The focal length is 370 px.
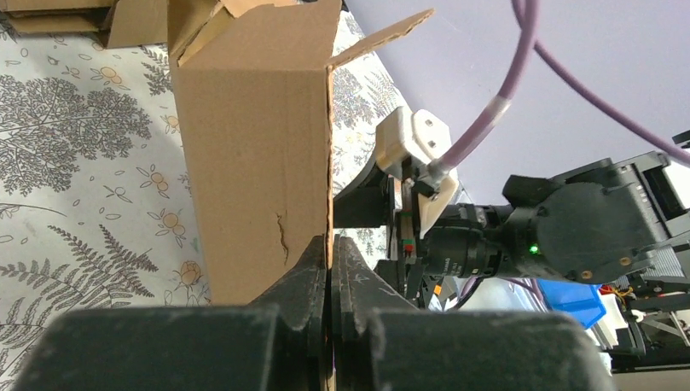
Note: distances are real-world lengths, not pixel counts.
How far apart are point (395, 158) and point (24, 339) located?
0.230m

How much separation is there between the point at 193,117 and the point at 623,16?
2.332ft

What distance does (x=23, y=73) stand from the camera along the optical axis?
0.248m

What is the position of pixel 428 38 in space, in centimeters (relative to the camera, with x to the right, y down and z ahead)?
(16.2, -30.4, 71.5)

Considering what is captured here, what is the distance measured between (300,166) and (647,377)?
14.430ft

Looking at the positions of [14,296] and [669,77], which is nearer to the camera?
[14,296]

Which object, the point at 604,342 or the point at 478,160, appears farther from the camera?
the point at 604,342

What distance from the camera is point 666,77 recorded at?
0.593 m

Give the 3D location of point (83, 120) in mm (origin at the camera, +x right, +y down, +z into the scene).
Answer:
(-193, -55, 265)

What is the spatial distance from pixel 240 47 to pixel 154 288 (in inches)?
7.41

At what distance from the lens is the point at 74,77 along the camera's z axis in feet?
0.895

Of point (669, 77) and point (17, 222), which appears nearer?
point (17, 222)

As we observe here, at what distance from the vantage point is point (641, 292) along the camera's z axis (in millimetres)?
1182

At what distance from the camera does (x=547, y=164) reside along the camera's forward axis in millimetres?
726

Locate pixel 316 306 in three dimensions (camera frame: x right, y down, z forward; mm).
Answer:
(-6, 23, 76)

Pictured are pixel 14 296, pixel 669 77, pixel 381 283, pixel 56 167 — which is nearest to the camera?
pixel 381 283

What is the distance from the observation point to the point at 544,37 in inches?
25.19

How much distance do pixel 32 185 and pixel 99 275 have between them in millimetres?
70

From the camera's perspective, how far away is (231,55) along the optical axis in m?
0.151

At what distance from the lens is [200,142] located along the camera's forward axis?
15.7cm

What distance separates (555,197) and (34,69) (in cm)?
35.3

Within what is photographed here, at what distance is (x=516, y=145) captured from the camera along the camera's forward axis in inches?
28.99

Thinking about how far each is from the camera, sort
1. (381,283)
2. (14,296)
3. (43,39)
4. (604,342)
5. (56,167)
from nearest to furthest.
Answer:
(381,283)
(14,296)
(56,167)
(43,39)
(604,342)
